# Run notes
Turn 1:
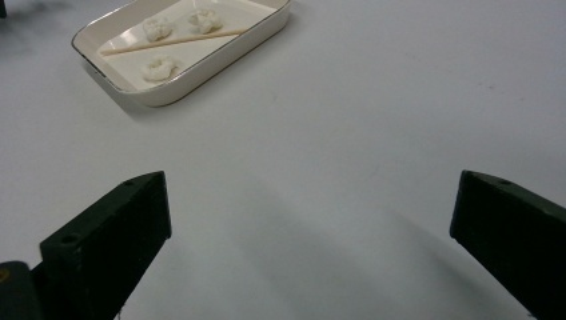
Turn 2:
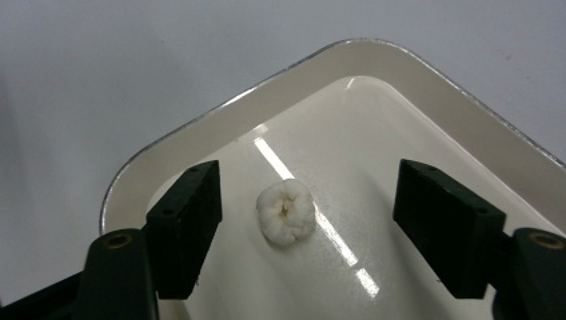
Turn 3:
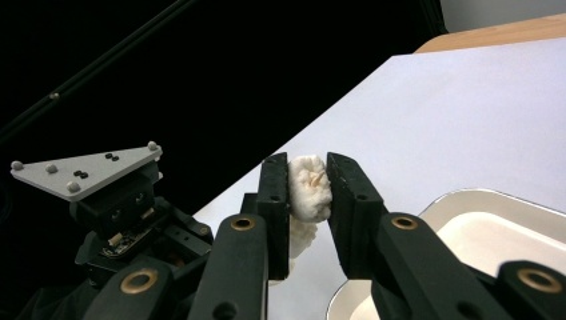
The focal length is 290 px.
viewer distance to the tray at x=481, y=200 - 20.2 cm
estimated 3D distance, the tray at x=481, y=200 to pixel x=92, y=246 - 26.3 cm
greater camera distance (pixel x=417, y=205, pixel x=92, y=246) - Pixel x=417, y=205
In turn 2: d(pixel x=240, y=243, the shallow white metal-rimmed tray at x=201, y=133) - 5.0 cm
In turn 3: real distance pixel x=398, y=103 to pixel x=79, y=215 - 38.7 cm
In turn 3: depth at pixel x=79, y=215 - 16.9 cm
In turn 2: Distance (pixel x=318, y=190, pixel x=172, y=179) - 6.5 cm
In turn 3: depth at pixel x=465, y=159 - 25.7 cm
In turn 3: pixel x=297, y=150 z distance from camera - 48.5 cm
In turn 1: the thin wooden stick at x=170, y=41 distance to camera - 23.9 cm
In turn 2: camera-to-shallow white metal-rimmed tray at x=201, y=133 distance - 12.8 cm
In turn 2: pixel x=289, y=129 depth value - 13.8 cm
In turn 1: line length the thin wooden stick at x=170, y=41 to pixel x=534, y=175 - 25.3 cm
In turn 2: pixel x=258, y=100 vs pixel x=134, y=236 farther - Pixel x=258, y=100
